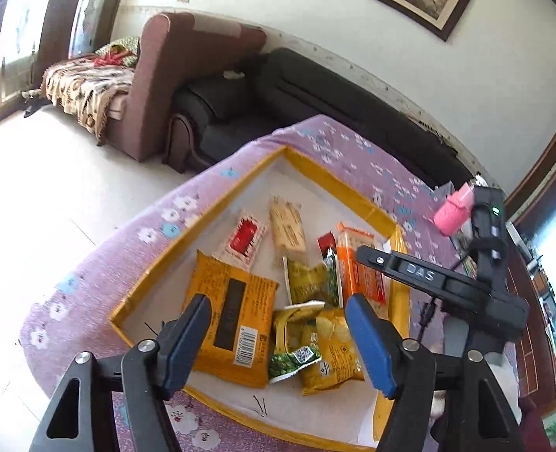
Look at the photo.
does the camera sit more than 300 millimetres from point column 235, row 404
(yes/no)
No
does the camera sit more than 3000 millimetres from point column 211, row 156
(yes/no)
No
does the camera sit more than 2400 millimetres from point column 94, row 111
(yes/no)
No
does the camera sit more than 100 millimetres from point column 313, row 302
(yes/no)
Yes
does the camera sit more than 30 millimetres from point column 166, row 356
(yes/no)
Yes
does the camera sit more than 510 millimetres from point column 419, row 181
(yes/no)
Yes
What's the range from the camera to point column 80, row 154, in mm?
1109 millimetres
